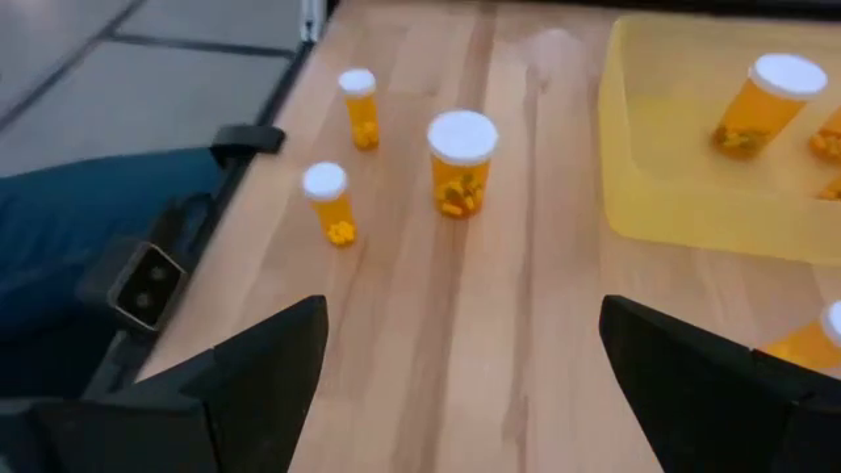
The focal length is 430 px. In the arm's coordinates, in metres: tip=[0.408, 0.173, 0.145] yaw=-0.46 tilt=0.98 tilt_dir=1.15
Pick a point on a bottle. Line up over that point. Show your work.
Bottle: at (463, 135)
Going straight down, the gripper lands at: (455, 434)
Gap right in the picture ≈ 0.010 m
Gap up in the picture ≈ 0.162 m
Picture right, in the arm's axes = (cos(yaw), sin(yaw)) = (cos(-0.46), sin(-0.46)) = (0.896, -0.444)
Picture up, in the arm's axes = (-sin(yaw), cos(yaw)) = (0.444, 0.896)
Move = gap right × picture right + gap up × picture up = 0.010 × (0.896, -0.444) + 0.162 × (0.444, 0.896) = (0.081, 0.141) m
New position = tip + move = (0.408, 0.173) + (0.081, 0.141) = (0.489, 0.314) m
Distance to move = √(0.081² + 0.141²) = 0.163 m
Lined up already (within 0.02 m)? 0.163 ≥ 0.02, so no
